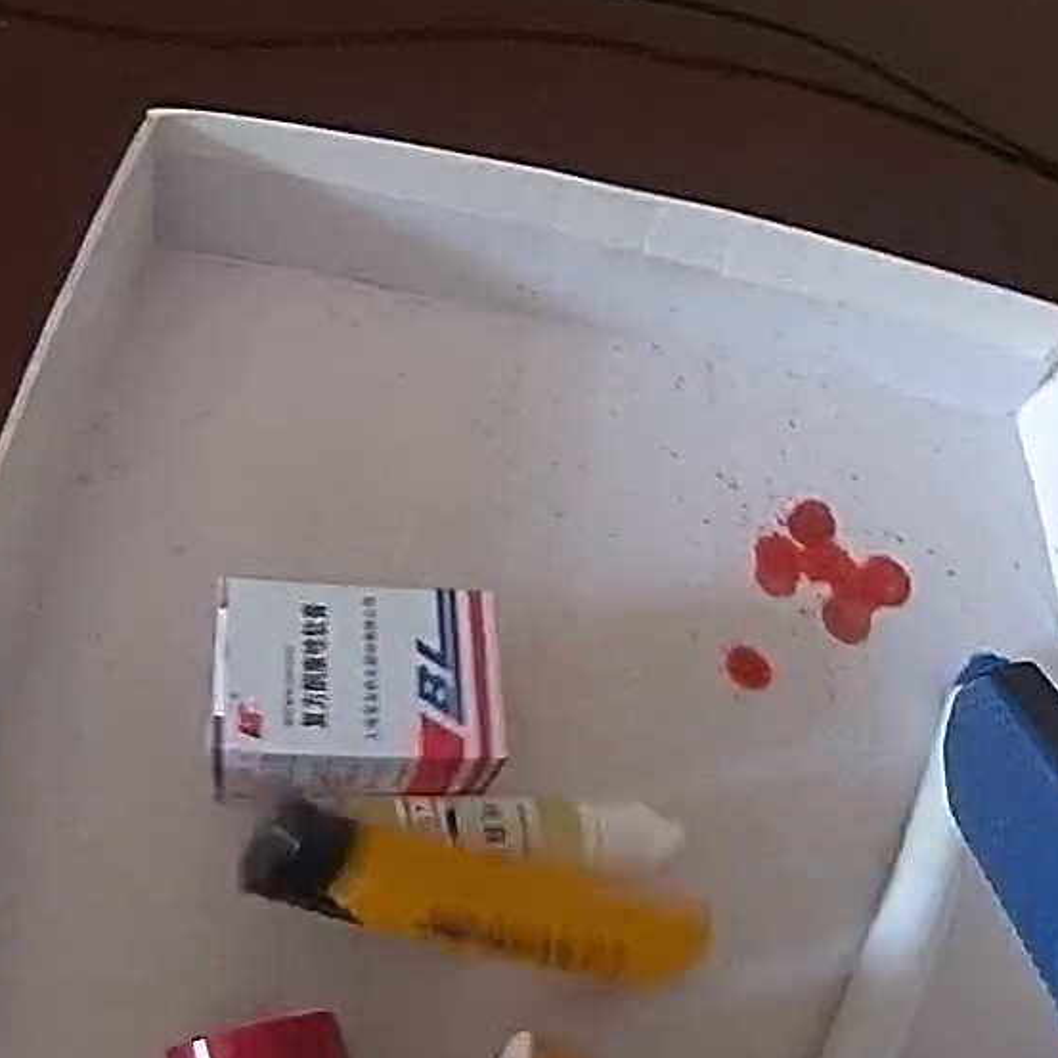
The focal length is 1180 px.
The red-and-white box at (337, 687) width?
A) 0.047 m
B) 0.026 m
A
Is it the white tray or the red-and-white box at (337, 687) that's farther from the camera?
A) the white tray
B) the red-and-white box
A
